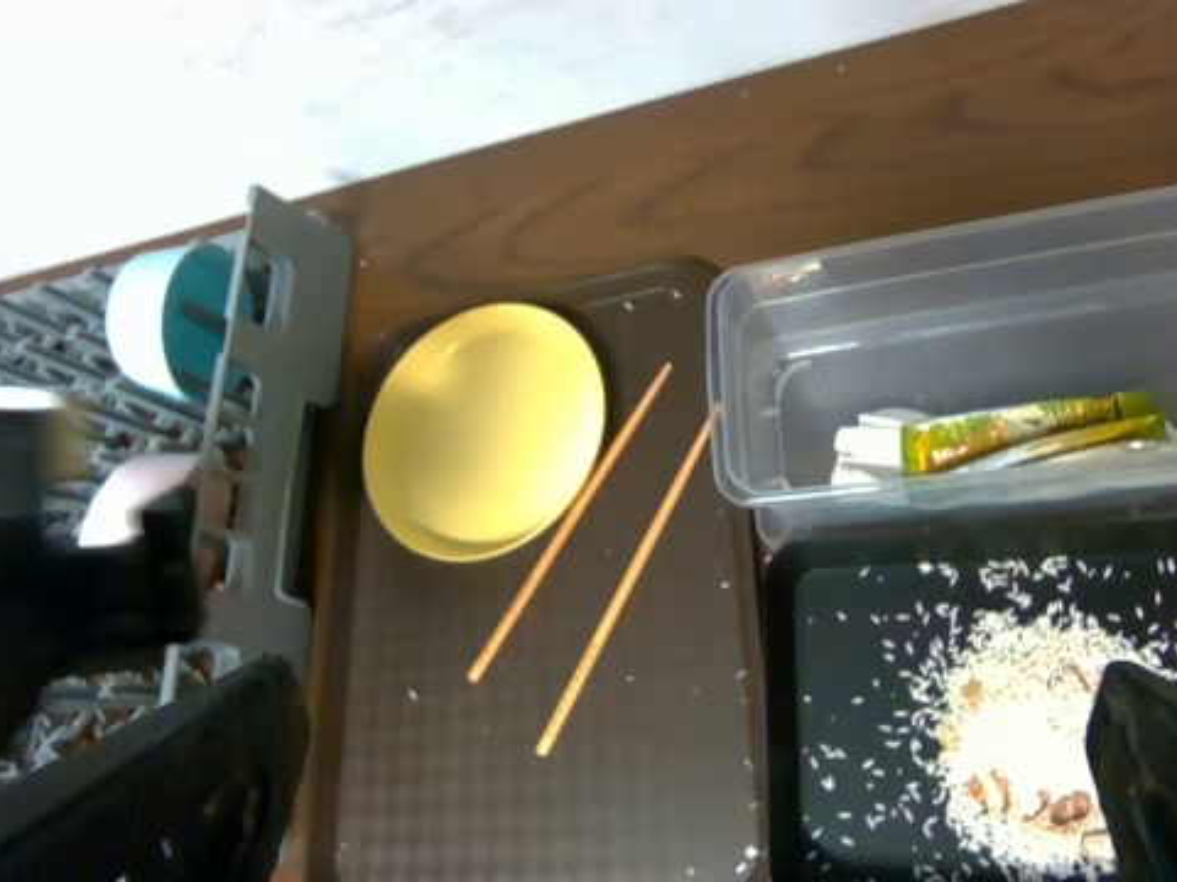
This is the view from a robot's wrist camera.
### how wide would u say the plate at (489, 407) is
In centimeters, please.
Around 18.8 cm.

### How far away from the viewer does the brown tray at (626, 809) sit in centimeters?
Around 44.8 cm.

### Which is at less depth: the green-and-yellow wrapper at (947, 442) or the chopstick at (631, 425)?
The green-and-yellow wrapper.

